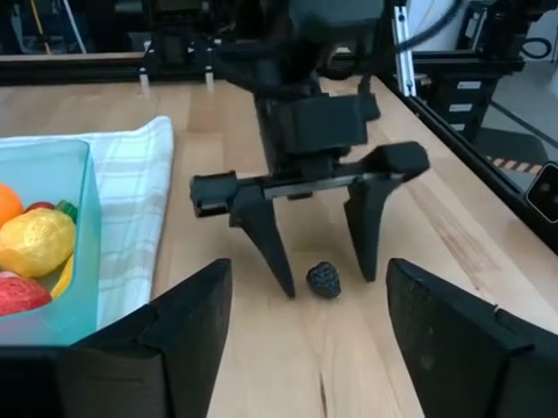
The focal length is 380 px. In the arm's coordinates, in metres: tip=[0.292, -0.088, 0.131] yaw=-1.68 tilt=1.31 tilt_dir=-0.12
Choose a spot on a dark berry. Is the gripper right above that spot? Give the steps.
Dark berry: pixel (324, 279)
Where the gripper would land: below the image
Offset right in the image ≈ 0.029 m
Offset up in the image ≈ 0.121 m
Image right, in the arm's axes = (cos(yaw), sin(yaw)) = (cos(-1.68), sin(-1.68)) = (-0.109, -0.994)
Image up, in the arm's axes = (-sin(yaw), cos(yaw)) = (0.994, -0.109)
Move = offset right × image right + offset up × image up = 0.029 × (-0.109, -0.994) + 0.121 × (0.994, -0.109) = (0.117, -0.042) m
New position = tip + move = (0.292, -0.088) + (0.117, -0.042) = (0.409, -0.130) m
Distance to move = √(0.117² + (-0.042)²) = 0.124 m
Lined up (within 0.02 m)? 0.124 ≥ 0.02, so no
